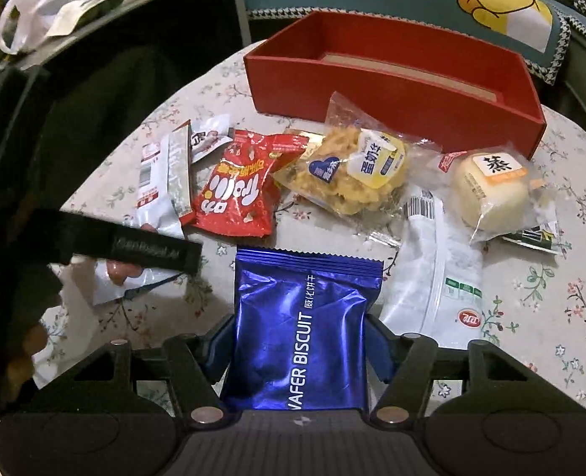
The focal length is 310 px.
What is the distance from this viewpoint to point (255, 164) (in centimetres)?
24.0

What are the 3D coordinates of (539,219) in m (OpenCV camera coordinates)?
(0.192, -0.017, 0.189)

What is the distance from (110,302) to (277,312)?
0.16m

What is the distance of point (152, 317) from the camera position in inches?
8.10

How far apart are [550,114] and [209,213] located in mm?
452

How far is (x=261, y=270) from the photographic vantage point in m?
0.14

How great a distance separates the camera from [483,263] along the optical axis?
7.75 inches

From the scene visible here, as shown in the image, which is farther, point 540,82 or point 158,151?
point 540,82

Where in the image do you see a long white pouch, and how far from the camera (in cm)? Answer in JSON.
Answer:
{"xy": [441, 272], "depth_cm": 17.6}

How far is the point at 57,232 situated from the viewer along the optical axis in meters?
0.12

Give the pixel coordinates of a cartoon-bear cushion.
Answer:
[500, 3]

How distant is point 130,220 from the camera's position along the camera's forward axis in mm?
262

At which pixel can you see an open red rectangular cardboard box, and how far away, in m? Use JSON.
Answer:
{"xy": [386, 88], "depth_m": 0.237}

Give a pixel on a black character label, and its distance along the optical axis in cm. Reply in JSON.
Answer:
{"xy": [491, 184], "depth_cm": 17.1}

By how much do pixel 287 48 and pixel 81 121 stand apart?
33.8 cm

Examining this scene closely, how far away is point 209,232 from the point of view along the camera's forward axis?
241mm

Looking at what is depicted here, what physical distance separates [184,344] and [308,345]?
0.05 m

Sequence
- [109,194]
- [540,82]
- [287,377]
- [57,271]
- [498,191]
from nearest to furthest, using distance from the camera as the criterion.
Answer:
[287,377] < [498,191] < [57,271] < [109,194] < [540,82]

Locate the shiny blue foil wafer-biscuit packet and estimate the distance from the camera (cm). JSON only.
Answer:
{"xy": [302, 336], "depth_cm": 12.6}

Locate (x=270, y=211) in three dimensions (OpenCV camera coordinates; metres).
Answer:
(-0.016, -0.019, 0.230)

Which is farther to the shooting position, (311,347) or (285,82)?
(285,82)

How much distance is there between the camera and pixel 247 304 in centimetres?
13.5
